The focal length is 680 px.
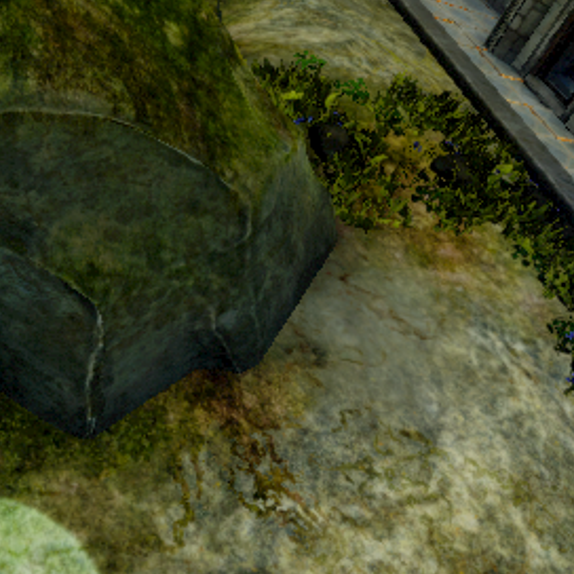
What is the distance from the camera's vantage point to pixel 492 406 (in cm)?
786

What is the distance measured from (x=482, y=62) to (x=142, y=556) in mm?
13036

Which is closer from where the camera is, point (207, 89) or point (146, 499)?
point (146, 499)

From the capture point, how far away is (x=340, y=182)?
9.30m

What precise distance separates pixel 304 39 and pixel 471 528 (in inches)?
337

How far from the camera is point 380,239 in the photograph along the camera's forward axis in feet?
30.0

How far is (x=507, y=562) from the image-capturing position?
6456mm

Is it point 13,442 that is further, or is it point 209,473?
point 209,473

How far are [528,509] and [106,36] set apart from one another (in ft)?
19.7

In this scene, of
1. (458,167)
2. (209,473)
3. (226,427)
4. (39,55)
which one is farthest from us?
(458,167)

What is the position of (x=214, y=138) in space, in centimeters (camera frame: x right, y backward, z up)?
(-63, -577, 129)

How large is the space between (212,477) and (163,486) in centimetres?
44

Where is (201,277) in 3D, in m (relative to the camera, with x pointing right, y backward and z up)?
(-0.74, -5.79, 0.09)

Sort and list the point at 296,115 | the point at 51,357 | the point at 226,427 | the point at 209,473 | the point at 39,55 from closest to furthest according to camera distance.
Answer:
the point at 39,55 → the point at 51,357 → the point at 209,473 → the point at 226,427 → the point at 296,115

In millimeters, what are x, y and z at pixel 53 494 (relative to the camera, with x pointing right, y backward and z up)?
(-1803, -5216, -1596)

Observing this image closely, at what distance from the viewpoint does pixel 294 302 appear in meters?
7.60

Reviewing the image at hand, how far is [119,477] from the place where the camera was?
18.1ft

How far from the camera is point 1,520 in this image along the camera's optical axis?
4944mm

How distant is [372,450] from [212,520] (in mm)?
1882

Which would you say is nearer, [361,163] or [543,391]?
[543,391]

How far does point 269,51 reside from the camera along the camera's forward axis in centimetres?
1120

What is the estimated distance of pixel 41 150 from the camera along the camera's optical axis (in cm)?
471

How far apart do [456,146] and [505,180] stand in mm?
1102
